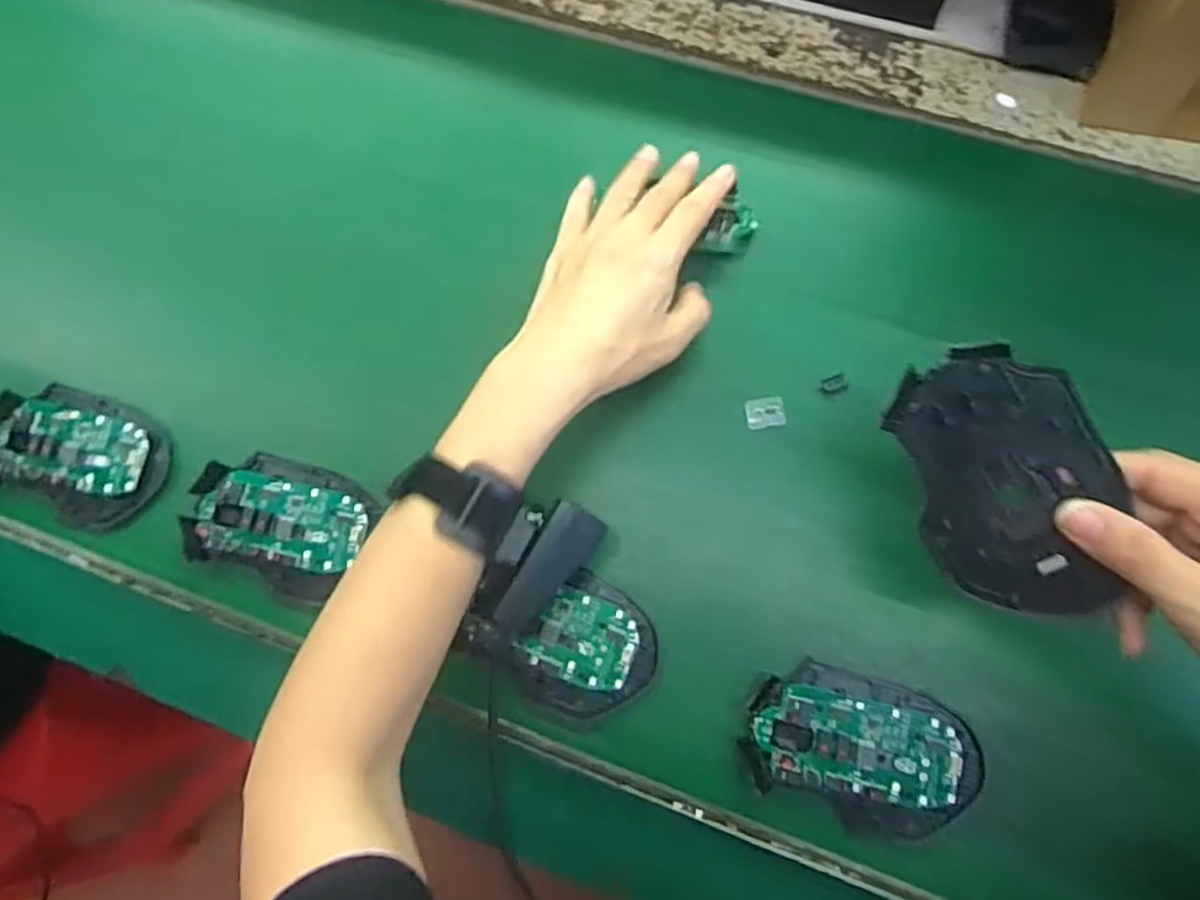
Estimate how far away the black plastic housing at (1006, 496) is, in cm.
32.1
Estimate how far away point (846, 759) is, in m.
0.384
